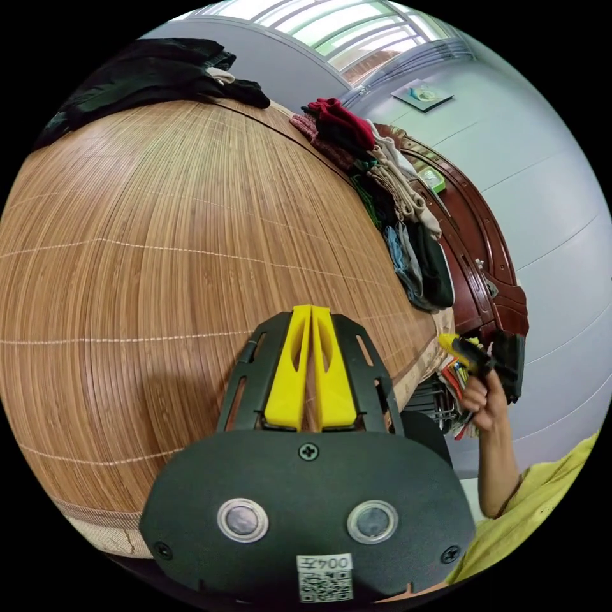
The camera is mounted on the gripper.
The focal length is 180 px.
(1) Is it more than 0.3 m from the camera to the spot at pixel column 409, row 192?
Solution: yes
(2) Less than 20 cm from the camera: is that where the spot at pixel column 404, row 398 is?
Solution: no
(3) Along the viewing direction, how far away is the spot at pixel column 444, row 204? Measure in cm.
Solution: 97.0 cm
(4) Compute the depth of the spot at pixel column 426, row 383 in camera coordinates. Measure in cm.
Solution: 79.4 cm
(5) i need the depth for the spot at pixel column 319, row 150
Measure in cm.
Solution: 68.9 cm
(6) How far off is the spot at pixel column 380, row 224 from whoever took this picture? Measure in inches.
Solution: 28.0 in
